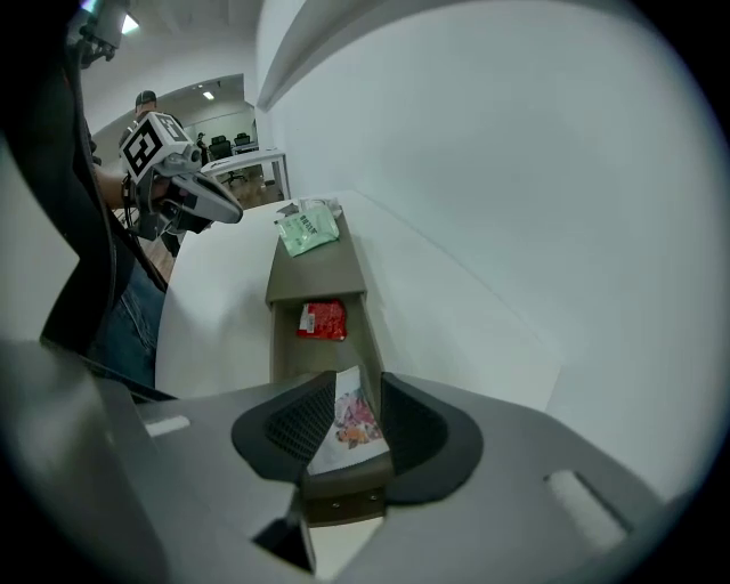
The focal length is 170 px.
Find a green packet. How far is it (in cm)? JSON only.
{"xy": [305, 229], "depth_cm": 25.6}
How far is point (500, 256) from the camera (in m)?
0.275
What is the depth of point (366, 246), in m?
0.368
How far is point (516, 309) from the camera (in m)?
0.273
